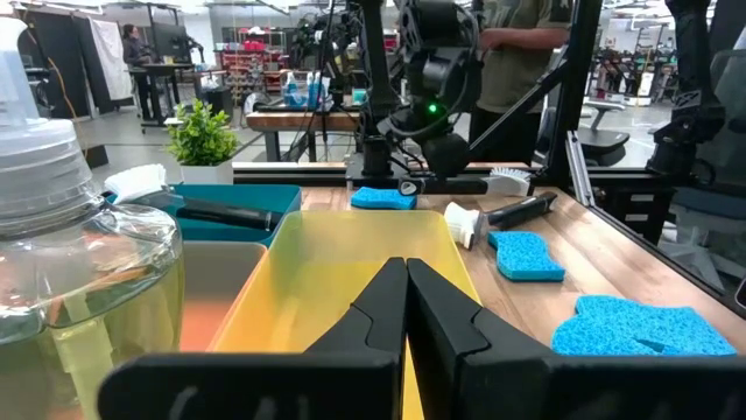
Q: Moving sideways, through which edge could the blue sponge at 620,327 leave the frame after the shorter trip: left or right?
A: right
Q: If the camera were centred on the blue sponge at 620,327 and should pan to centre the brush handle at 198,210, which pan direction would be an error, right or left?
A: right
